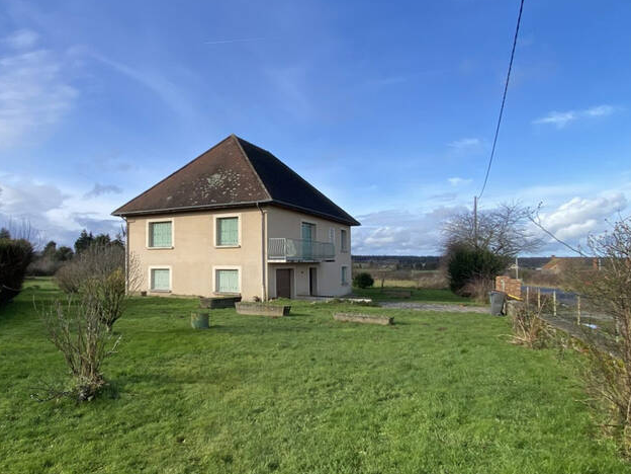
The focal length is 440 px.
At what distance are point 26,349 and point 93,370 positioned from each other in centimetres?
342

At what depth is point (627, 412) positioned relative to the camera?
4.43 metres

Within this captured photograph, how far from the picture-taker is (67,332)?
5.02m

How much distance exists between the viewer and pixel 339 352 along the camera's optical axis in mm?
8189

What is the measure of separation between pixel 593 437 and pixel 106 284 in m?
8.27

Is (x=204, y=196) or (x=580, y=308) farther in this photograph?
(x=204, y=196)

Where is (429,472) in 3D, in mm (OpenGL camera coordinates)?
(864, -1919, -3771)

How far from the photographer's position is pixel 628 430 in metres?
4.35

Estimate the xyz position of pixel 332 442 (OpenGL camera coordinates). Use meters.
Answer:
(0.11, -1.97, -4.26)

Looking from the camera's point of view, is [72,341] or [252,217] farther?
[252,217]

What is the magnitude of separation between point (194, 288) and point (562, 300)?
14846 mm

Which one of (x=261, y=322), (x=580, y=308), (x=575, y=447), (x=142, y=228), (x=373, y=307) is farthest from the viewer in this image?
(x=142, y=228)

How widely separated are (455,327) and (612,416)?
770 cm

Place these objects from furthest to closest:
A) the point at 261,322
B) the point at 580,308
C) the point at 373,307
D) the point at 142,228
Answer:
the point at 142,228 > the point at 373,307 > the point at 261,322 > the point at 580,308

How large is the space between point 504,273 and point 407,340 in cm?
1819

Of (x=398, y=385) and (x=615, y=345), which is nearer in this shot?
(x=615, y=345)

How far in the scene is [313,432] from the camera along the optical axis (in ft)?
14.6

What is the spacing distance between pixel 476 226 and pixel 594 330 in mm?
31466

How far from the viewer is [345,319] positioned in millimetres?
13100

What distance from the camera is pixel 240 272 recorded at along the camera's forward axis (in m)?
19.1

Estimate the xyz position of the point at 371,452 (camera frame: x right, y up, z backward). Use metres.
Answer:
(0.45, -1.95, -4.10)

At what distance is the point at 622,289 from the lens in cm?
434

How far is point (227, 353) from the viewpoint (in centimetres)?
773
